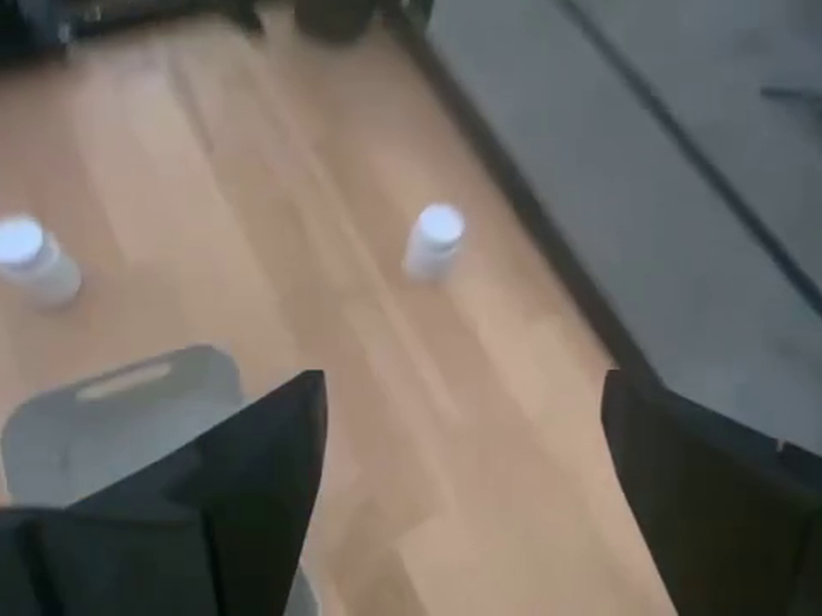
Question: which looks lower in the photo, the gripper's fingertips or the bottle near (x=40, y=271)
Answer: the gripper's fingertips

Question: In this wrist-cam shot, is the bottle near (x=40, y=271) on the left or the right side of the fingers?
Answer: left

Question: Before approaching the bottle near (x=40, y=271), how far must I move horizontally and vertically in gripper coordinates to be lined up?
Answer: 27.2 centimetres to the left; 5.9 centimetres down

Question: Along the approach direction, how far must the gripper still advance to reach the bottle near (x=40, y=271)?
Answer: ~28.1 centimetres

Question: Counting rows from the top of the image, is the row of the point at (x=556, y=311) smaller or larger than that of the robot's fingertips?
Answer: smaller

